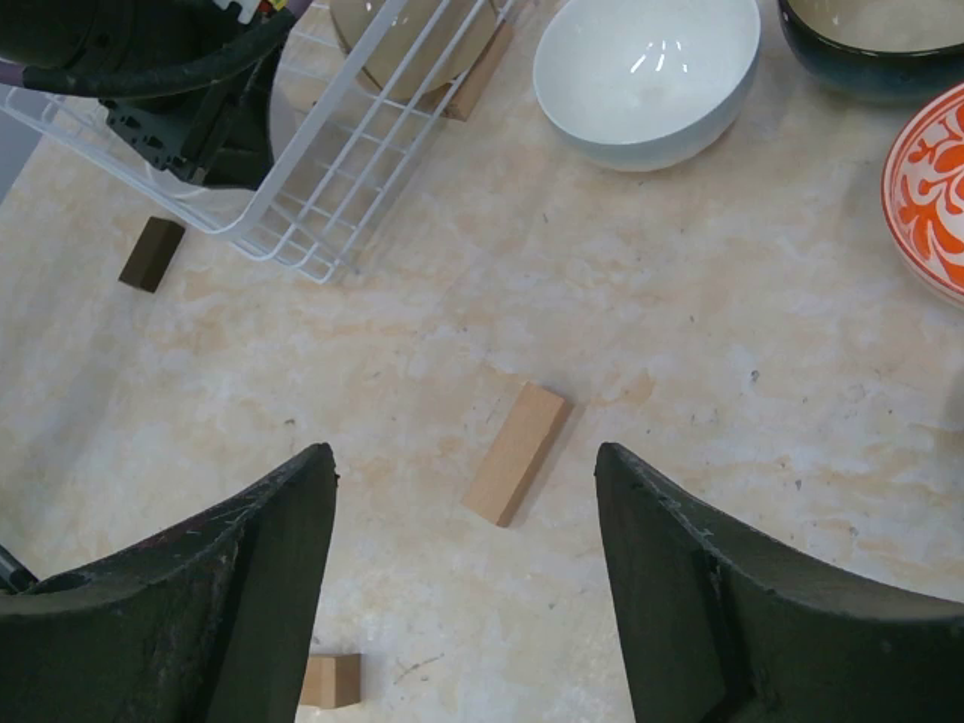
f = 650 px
fingers to the white bowl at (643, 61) forward along the gripper's axis ... 30.1 centimetres
the wooden block at (527, 433) lateral side vs the fingertips ... right
fingertip plane to the wooden block at (527, 433) ... 11.5 centimetres
TCP lateral offset to the white bowl ... right: 9.9 centimetres
